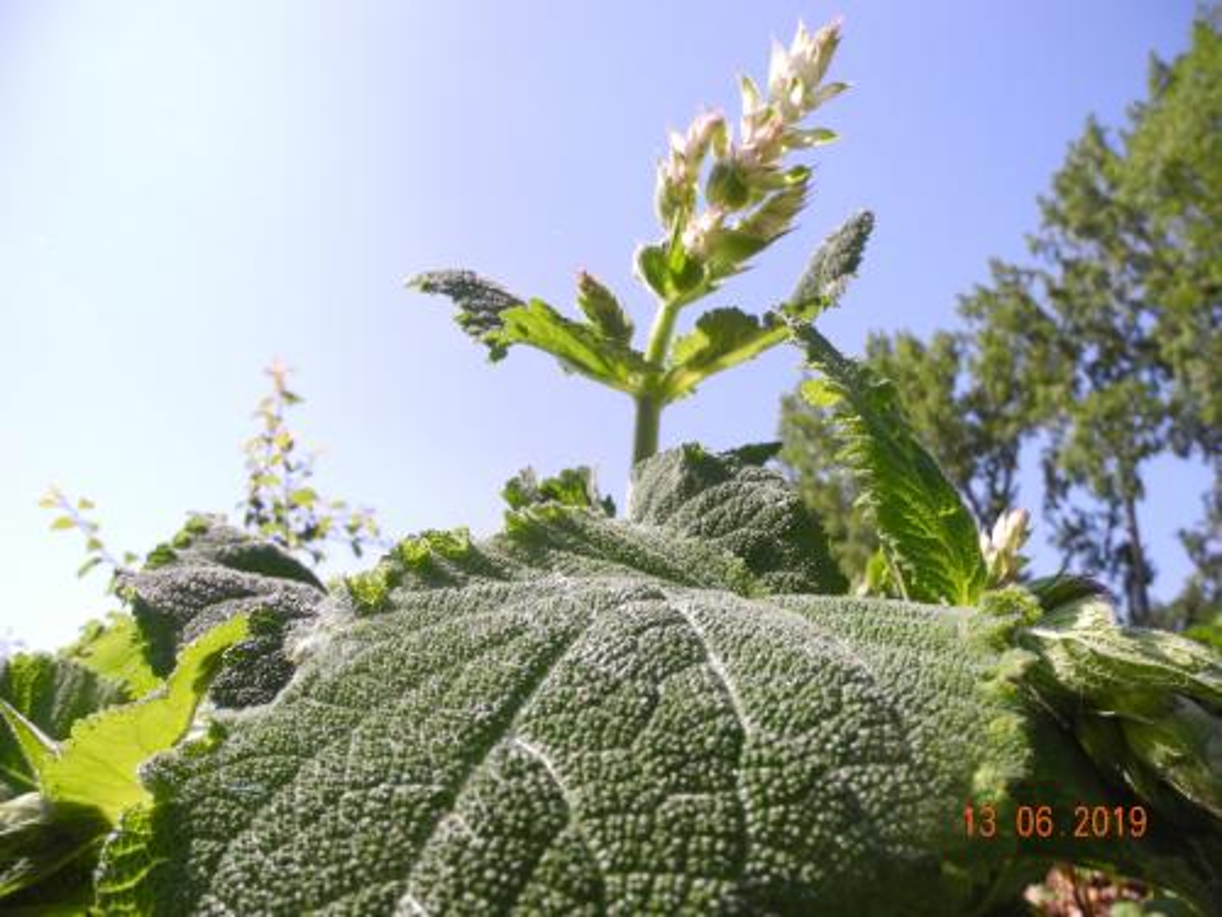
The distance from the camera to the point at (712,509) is 51.5 centimetres.
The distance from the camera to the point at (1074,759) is 41.1 centimetres.
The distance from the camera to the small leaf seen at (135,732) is 43.0 centimetres.
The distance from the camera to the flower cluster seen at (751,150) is 64.0 centimetres.
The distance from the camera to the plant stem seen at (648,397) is 65.9 centimetres.
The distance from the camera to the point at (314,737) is 38.3 centimetres.
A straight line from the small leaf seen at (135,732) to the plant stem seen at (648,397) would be 27.8 centimetres long.
